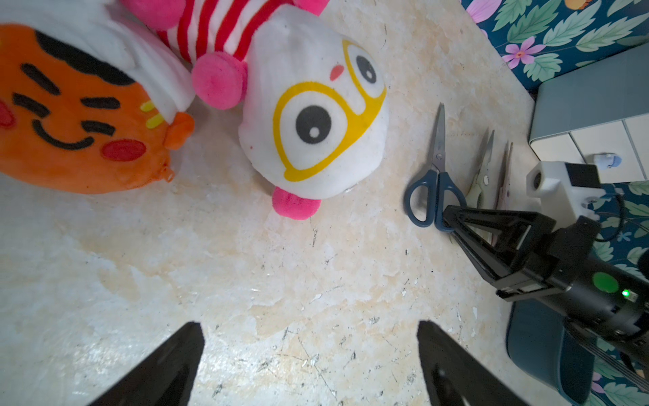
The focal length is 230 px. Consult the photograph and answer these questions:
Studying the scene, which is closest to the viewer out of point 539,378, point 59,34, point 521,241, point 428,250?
point 59,34

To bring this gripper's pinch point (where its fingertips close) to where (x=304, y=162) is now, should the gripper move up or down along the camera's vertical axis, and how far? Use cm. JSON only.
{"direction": "up", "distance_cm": 7.5}

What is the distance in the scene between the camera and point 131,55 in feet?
0.36

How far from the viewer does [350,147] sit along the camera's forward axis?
5.74 inches

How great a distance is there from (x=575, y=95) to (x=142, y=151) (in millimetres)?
642

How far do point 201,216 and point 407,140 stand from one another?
0.805ft

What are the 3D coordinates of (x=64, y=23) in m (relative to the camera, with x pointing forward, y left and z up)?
(0.096, 0.106, 0.072)

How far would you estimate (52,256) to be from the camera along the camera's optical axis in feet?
0.45

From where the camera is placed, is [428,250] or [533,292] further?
[428,250]

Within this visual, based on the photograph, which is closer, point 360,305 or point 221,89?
point 221,89

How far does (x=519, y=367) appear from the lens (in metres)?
0.37

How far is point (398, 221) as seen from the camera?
27.3 centimetres

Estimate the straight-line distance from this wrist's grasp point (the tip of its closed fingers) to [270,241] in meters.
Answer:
0.11

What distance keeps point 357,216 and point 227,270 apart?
13.7 centimetres

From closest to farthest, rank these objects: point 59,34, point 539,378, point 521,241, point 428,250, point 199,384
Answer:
point 59,34, point 199,384, point 521,241, point 428,250, point 539,378

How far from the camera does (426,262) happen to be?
0.29 m

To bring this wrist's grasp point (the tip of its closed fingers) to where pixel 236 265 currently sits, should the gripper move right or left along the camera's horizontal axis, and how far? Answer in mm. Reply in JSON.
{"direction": "left", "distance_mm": 64}

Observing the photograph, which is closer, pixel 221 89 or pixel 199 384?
pixel 221 89

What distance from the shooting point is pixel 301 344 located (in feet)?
0.69

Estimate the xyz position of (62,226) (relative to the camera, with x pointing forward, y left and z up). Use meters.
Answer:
(0.141, 0.157, -0.013)

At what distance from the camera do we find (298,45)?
0.13m

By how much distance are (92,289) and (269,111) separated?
15.7cm

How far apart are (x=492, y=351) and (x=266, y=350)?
1.244 feet

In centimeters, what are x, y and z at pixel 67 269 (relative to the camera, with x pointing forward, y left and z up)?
(14.1, 15.4, -3.8)

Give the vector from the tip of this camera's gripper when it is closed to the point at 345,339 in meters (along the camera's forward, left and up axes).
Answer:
(0.139, -0.032, -0.080)

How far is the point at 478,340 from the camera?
13.52 inches

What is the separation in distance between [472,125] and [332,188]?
1.051ft
